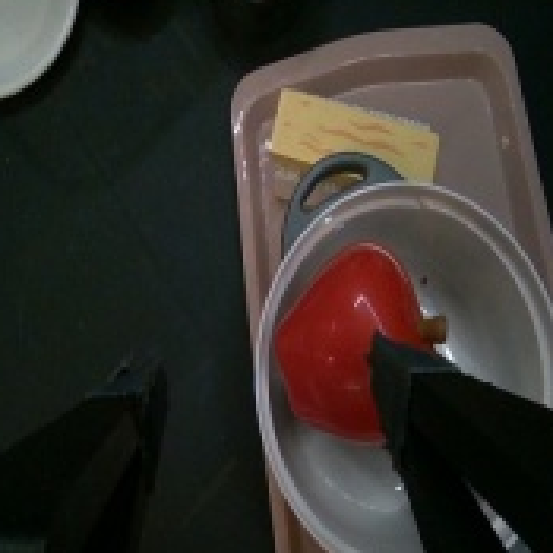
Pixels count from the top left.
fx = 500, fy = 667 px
The pink tray @ <475, 134> is farther from the camera than the yellow slab @ <355, 134> by 0.037 meters.
Looking through the camera, the white bowl @ <488, 317> is about 0.222 meters away.
From where the picture was taken, the spot at <510, 216> is about 0.265 meters away.
Of the spot at <14, 478> and the spot at <238, 361>, the one nearer the lens is the spot at <14, 478>.
The distance from the camera to the spot at <469, 267> is 0.219 meters.
The distance from the camera to the spot at <428, 254> is 0.229 meters.
The spot at <77, 80> has a depth from the camera of 0.296 meters.
The distance between the lens and the spot at <39, 270> is 0.272 meters.
